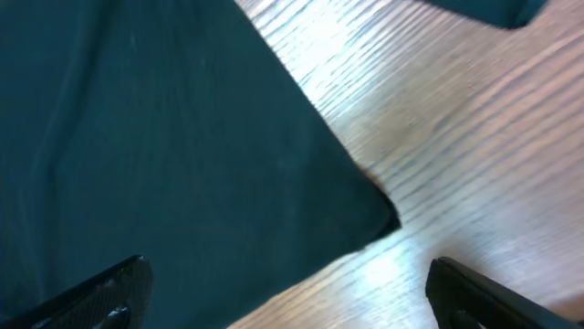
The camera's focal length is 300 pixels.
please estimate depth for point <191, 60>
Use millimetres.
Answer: 262 millimetres.
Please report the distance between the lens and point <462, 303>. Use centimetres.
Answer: 7.8 centimetres.
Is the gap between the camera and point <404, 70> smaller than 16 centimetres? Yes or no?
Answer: No.
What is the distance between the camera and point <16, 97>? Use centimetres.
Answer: 31.8 centimetres.
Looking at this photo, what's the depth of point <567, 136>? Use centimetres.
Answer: 21.0 centimetres.
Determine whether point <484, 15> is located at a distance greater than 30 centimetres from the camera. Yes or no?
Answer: No.
